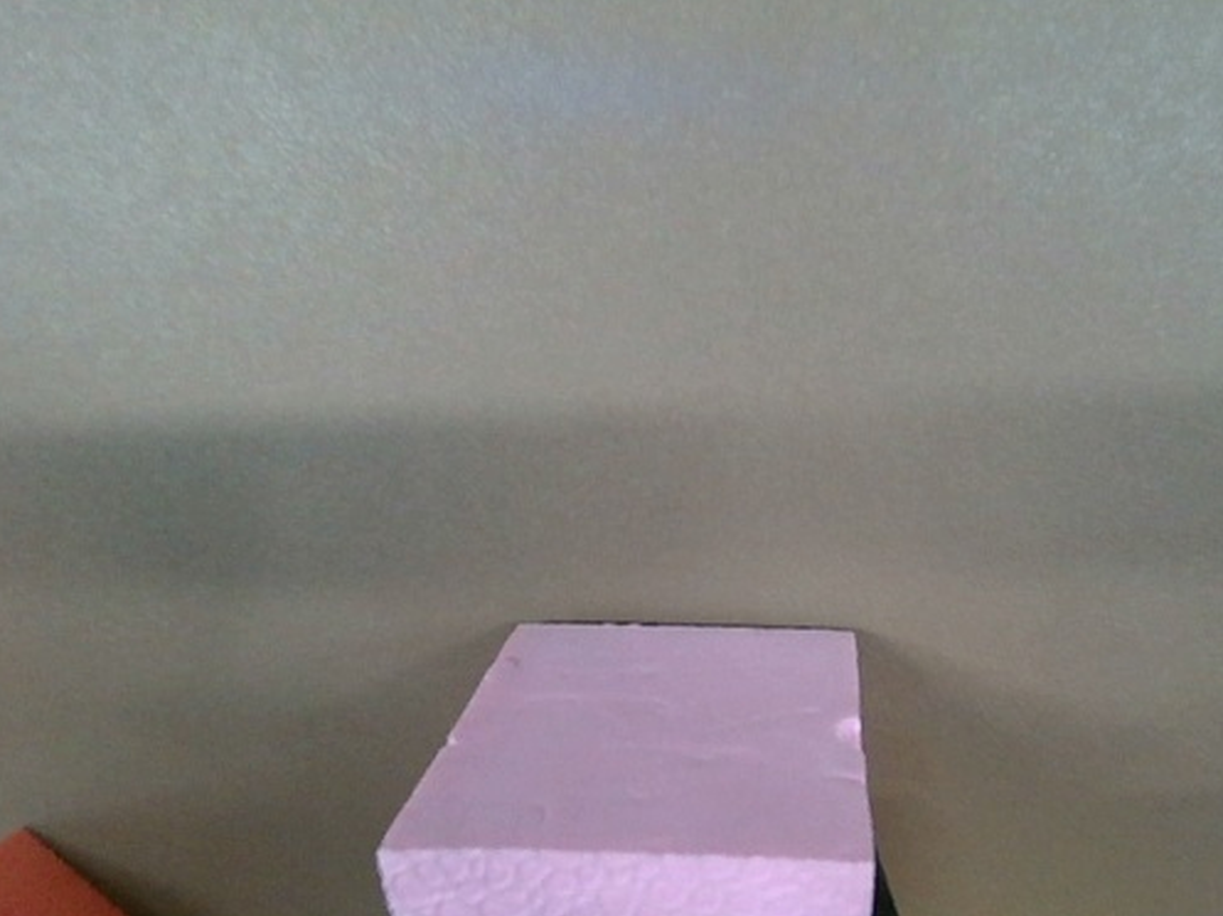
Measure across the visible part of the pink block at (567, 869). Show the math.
Actual size ≈ 5.8 cm
Opposite edges: (382, 869), (872, 869)
Apparent size = 872 - 382 = 490 px
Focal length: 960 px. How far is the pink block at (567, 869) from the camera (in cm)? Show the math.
Depth = focal length · actual size / apparent size = 960 · 5.8 / 490 = 11.4 cm
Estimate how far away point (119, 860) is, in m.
0.198
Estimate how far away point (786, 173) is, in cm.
15.3
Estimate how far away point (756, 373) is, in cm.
16.1
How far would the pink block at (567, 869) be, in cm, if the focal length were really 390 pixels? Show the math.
Depth = focal length · actual size / apparent size = 390 · 5.8 / 490 = 4.6 cm
